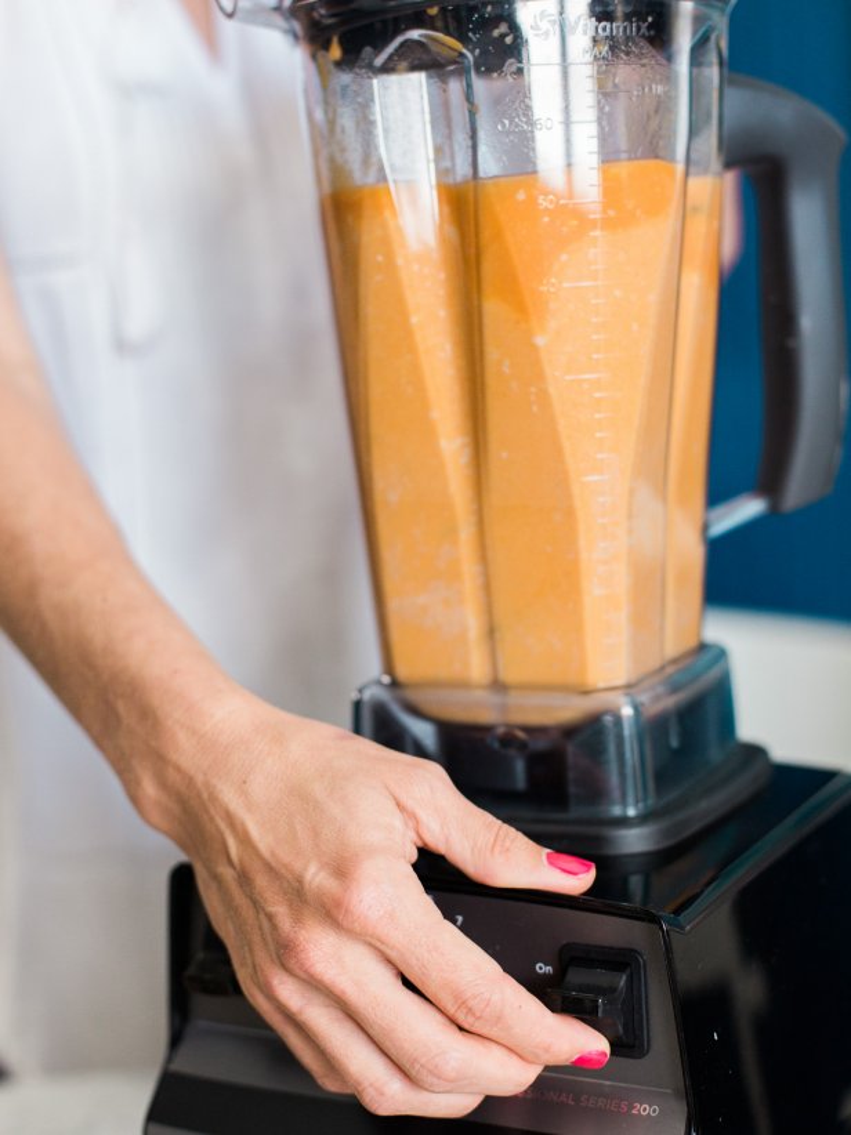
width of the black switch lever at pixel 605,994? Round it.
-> 1 in.
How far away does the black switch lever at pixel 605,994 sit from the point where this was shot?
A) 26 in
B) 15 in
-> A
